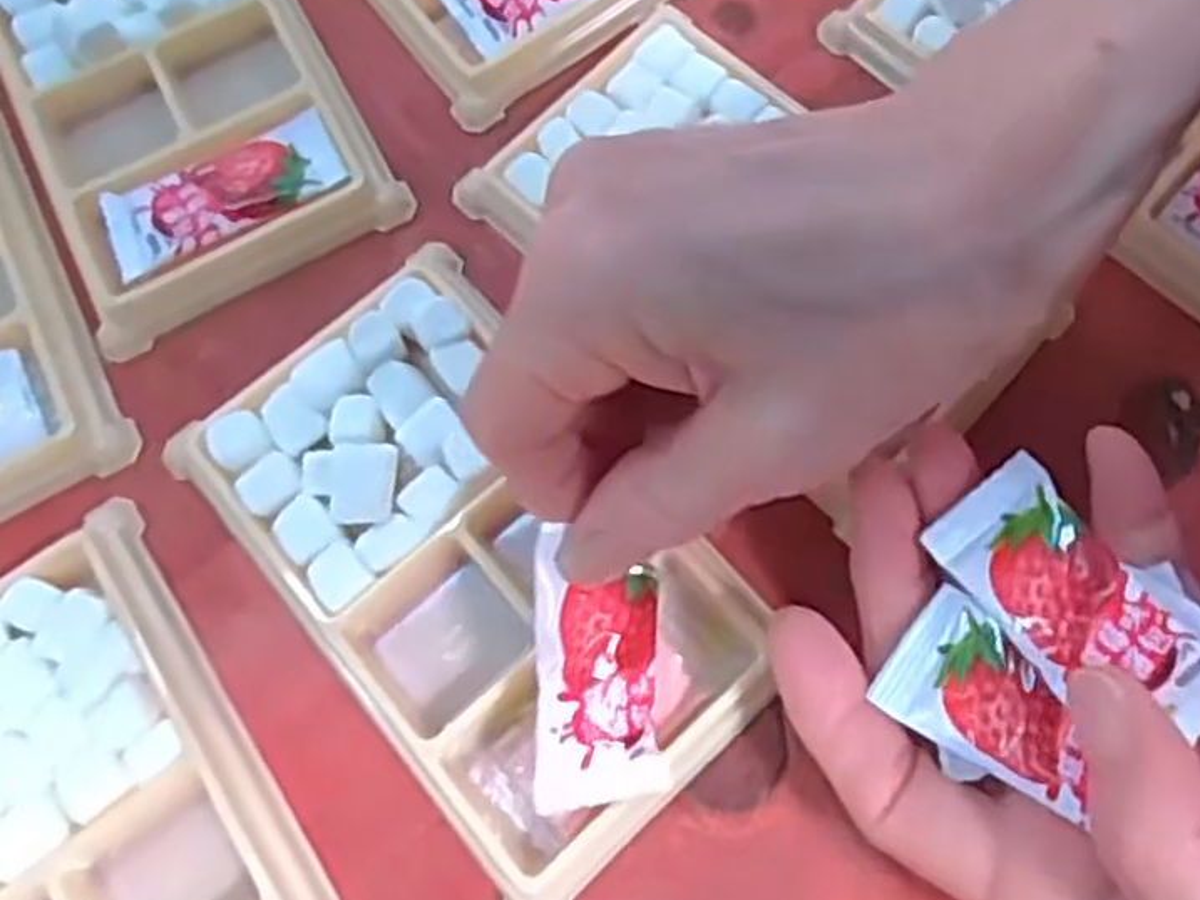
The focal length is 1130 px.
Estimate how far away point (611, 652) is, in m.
0.218
